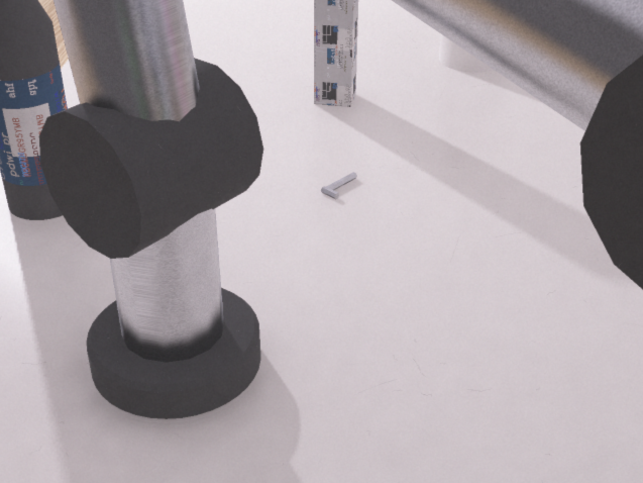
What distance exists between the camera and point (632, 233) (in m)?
0.304

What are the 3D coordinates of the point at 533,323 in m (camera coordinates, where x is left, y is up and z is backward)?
(-0.178, -0.069, -0.758)

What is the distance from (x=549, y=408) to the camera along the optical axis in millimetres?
673

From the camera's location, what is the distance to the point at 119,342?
26.77 inches

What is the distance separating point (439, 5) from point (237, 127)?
0.271m

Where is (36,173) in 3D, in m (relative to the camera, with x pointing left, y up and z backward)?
(0.277, 0.066, -0.863)

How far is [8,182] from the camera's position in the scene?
2.873 ft

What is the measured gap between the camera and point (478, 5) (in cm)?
33.1

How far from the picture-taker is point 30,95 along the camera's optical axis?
2.695 ft

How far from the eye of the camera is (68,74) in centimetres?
120.0

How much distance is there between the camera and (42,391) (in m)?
0.684

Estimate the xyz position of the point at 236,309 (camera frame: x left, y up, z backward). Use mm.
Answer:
(68, -55, -715)

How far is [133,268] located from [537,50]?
1.217ft

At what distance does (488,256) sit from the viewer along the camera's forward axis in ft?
2.762
